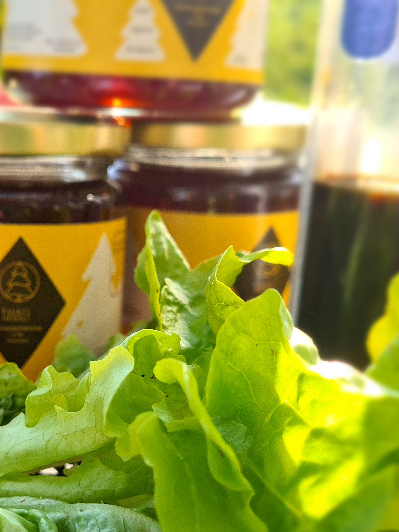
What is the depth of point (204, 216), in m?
0.29
